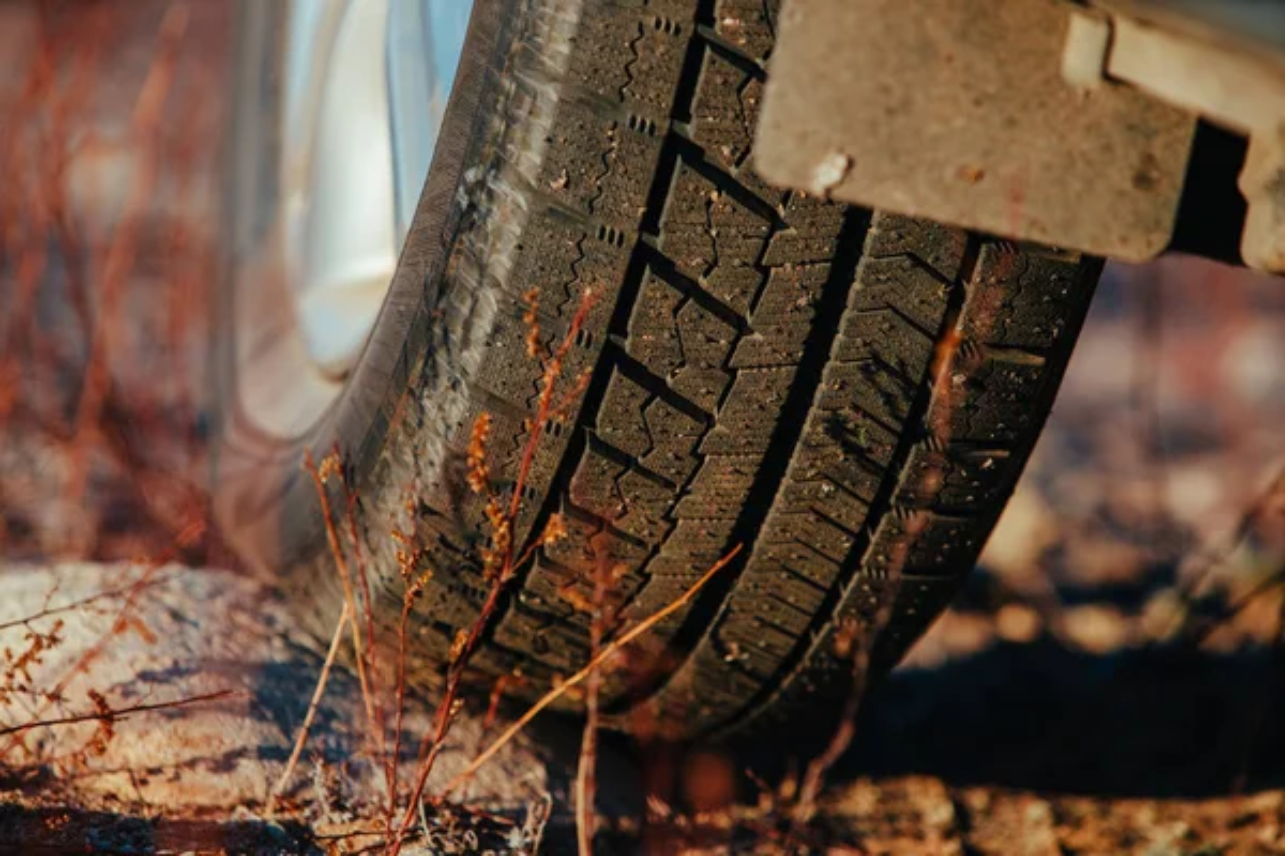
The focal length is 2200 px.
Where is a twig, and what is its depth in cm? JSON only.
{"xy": [587, 673], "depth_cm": 59.7}
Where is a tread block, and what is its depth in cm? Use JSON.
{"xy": [714, 238], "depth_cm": 54.0}
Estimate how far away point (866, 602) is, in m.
0.606
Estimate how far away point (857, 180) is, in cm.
48.9
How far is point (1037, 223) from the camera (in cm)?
49.0
